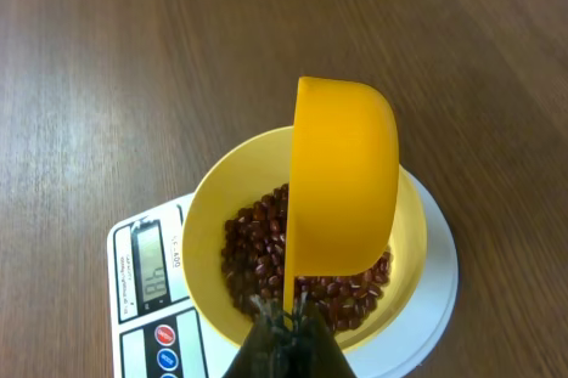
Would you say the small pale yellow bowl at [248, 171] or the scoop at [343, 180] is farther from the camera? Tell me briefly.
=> My answer is the small pale yellow bowl.
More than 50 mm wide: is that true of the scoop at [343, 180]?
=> no
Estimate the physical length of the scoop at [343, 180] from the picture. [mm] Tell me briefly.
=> It's about 56 mm long.
